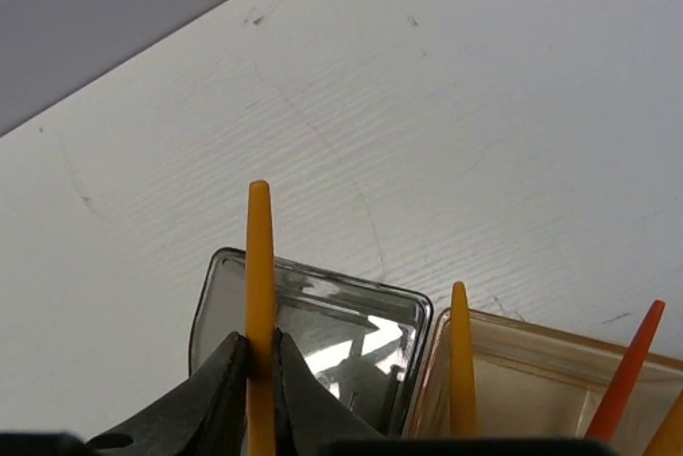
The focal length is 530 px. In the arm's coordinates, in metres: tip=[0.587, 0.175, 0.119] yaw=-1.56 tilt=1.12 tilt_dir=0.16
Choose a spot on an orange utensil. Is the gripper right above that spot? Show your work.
Orange utensil: at (259, 240)
Where the gripper would land: (259, 347)
Error right in the picture ~ 0.000 m
Error up in the picture ~ 0.030 m
Picture right, in the arm's axes = (cos(yaw), sin(yaw)) = (cos(-1.56), sin(-1.56)) = (0.011, -1.000)
Picture up, in the arm's axes = (-sin(yaw), cos(yaw)) = (1.000, 0.011)
Move = error right * picture right + error up * picture up = 0.000 * (0.011, -1.000) + 0.030 * (1.000, 0.011) = (0.030, 0.000) m
Goal = tip + move = (0.587, 0.175) + (0.030, 0.000) = (0.617, 0.175) m
Length of the move = sqrt(0.030**2 + 0.000**2) = 0.030 m
Lined up (within 0.02 m)? 0.030 >= 0.02, so no
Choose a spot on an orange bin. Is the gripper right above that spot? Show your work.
Orange bin: at (523, 360)
Where the gripper would land: (259, 347)
Error right in the picture ~ 0.081 m
Error up in the picture ~ 0.002 m
Picture right, in the arm's axes = (cos(yaw), sin(yaw)) = (cos(-1.56), sin(-1.56)) = (0.011, -1.000)
Picture up, in the arm's axes = (-sin(yaw), cos(yaw)) = (1.000, 0.011)
Move = error right * picture right + error up * picture up = 0.081 * (0.011, -1.000) + 0.002 * (1.000, 0.011) = (0.003, -0.081) m
Goal = tip + move = (0.587, 0.175) + (0.003, -0.081) = (0.590, 0.094) m
Length of the move = sqrt(0.003**2 + (-0.081)**2) = 0.081 m
Lined up (within 0.02 m)? 0.081 >= 0.02, so no
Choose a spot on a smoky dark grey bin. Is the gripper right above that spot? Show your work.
Smoky dark grey bin: at (317, 282)
Where the gripper would land: (259, 347)
Error right in the picture ~ 0.011 m
Error up in the picture ~ 0.024 m
Picture right, in the arm's axes = (cos(yaw), sin(yaw)) = (cos(-1.56), sin(-1.56)) = (0.011, -1.000)
Picture up, in the arm's axes = (-sin(yaw), cos(yaw)) = (1.000, 0.011)
Move = error right * picture right + error up * picture up = 0.011 * (0.011, -1.000) + 0.024 * (1.000, 0.011) = (0.024, -0.011) m
Goal = tip + move = (0.587, 0.175) + (0.024, -0.011) = (0.611, 0.164) m
Length of the move = sqrt(0.024**2 + (-0.011)**2) = 0.026 m
Lined up (within 0.02 m)? 0.026 >= 0.02, so no
